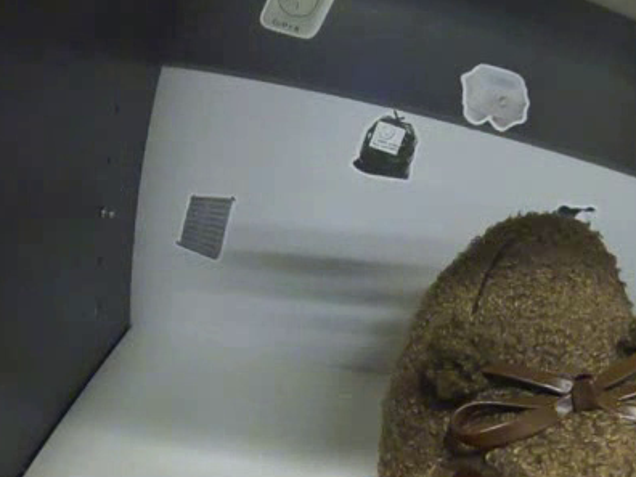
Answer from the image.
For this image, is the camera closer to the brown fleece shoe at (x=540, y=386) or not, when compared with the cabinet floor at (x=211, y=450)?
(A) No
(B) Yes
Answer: (B) Yes
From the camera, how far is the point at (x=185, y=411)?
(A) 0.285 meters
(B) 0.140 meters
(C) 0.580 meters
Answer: (A) 0.285 meters
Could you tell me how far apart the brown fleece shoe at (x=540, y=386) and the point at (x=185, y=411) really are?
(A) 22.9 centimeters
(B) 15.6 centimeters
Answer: (A) 22.9 centimeters
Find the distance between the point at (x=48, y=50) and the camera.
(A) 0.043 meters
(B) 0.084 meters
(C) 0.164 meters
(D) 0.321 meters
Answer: (C) 0.164 meters
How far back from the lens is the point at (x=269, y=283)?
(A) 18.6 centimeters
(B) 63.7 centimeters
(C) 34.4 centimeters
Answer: (C) 34.4 centimeters
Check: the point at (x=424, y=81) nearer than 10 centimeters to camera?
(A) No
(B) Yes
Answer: (A) No
